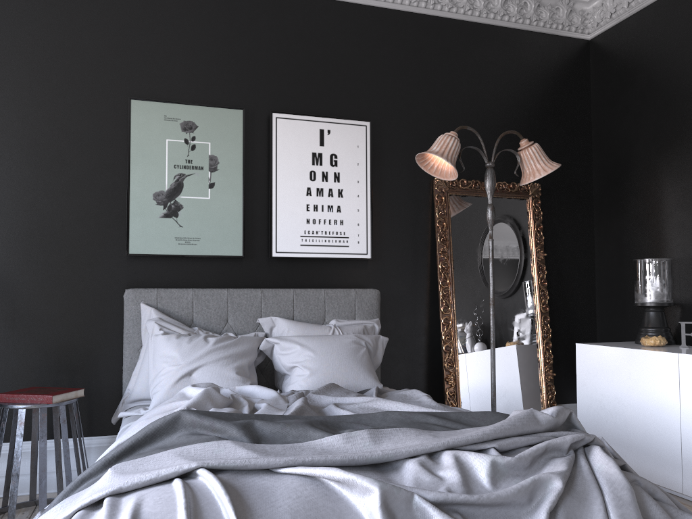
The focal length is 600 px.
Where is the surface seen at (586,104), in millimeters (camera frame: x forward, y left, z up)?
(5300, -2125, 1478)

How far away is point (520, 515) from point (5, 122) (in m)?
3.81

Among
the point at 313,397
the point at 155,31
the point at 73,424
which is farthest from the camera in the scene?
the point at 155,31

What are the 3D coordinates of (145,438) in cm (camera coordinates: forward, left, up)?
(213, 71, -59)

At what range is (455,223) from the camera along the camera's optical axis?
4.78m

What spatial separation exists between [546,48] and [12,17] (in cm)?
413

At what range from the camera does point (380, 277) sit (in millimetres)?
4617

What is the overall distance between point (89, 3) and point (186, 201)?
148 cm

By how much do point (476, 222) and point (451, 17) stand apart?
1697 millimetres

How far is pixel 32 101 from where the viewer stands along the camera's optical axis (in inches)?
154

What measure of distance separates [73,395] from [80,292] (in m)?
0.85

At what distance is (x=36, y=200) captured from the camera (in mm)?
3899

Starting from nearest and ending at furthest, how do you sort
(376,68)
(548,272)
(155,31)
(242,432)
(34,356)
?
(242,432) < (34,356) < (155,31) < (376,68) < (548,272)

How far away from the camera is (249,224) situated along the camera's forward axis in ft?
14.2

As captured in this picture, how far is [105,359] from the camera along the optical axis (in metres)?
3.98

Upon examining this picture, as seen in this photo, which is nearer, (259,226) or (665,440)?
(665,440)

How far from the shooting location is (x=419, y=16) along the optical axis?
4828mm

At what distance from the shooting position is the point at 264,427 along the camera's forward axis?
2.16 meters

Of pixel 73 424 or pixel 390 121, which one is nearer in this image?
pixel 73 424

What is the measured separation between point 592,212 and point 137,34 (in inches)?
155

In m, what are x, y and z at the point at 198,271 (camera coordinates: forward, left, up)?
(4.19, 1.03, 0.00)

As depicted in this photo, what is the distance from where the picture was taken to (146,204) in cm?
406

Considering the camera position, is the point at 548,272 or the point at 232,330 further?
the point at 548,272
